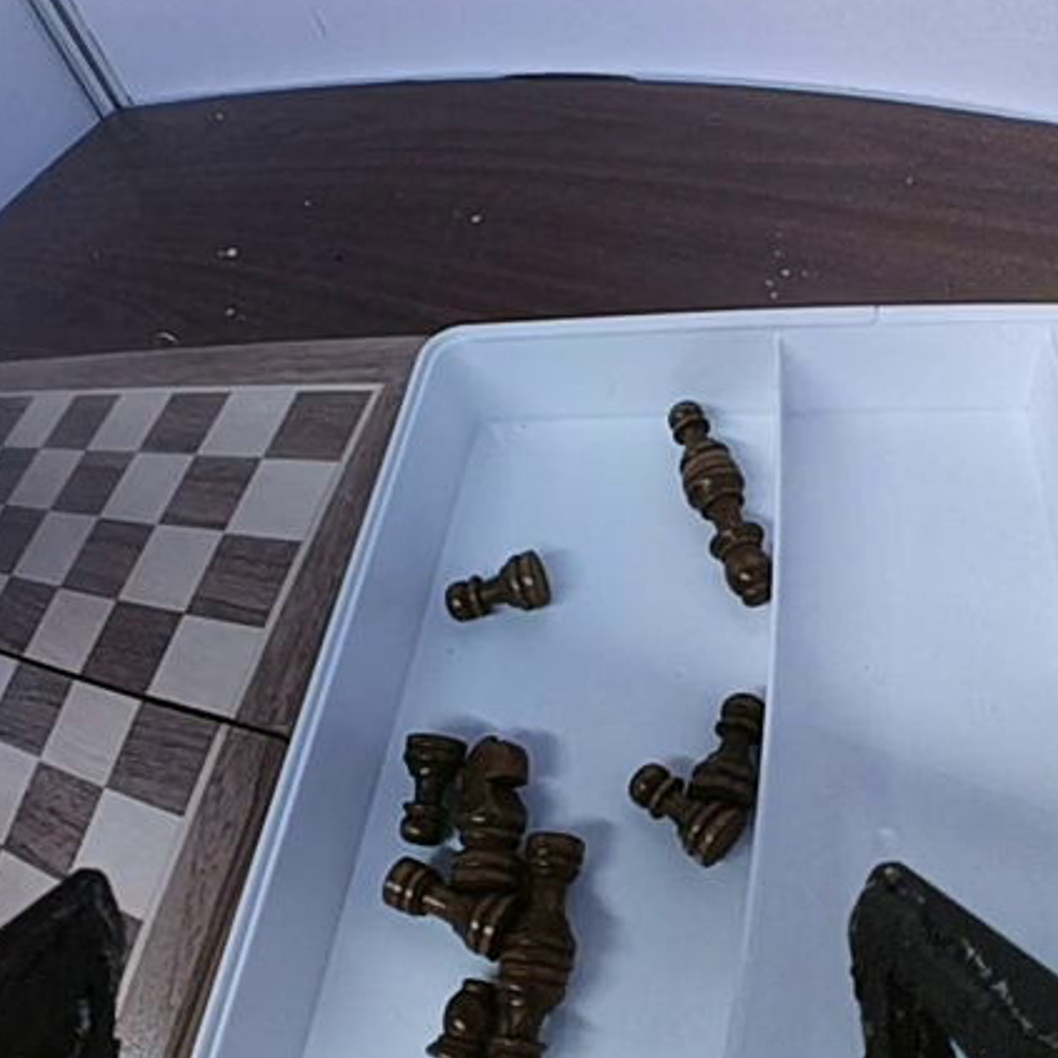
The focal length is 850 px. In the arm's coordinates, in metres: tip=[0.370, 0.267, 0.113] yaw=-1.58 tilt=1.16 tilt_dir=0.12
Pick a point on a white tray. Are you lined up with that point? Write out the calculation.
White tray: at (1006, 649)
Where the gripper would land if lowered vertically: (626, 1004)
Offset right in the image ≈ 0.104 m
Offset up in the image ≈ 0.066 m
Image right, in the arm's axes = (cos(yaw), sin(yaw)) = (cos(-1.58), sin(-1.58)) = (-0.009, -1.000)
Image up, in the arm's axes = (-sin(yaw), cos(yaw)) = (1.000, -0.009)
Move = offset right · image right + offset up · image up = 0.104 · (-0.009, -1.000) + 0.066 · (1.000, -0.009) = (0.065, -0.105) m
New position = tip + move = (0.370, 0.267) + (0.065, -0.105) = (0.435, 0.162) m
Distance to move = √(0.065² + (-0.105)²) = 0.123 m
Lined up (within 0.02 m)? 0.123 ≥ 0.02, so no
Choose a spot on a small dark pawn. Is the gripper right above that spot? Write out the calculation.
Small dark pawn: at (433, 759)
Where the gripper would land if lowered vertically: (626, 1004)
Offset right in the image ≈ -0.041 m
Offset up in the image ≈ 0.062 m
Image right, in the arm's axes = (cos(yaw), sin(yaw)) = (cos(-1.58), sin(-1.58)) = (-0.009, -1.000)
Image up, in the arm's axes = (-sin(yaw), cos(yaw)) = (1.000, -0.009)
Move = offset right · image right + offset up · image up = -0.041 · (-0.009, -1.000) + 0.062 · (1.000, -0.009) = (0.062, 0.040) m
New position = tip + move = (0.370, 0.267) + (0.062, 0.040) = (0.432, 0.307) m
Distance to move = √(0.062² + 0.040²) = 0.074 m
Lined up (within 0.02 m)? 0.074 ≥ 0.02, so no
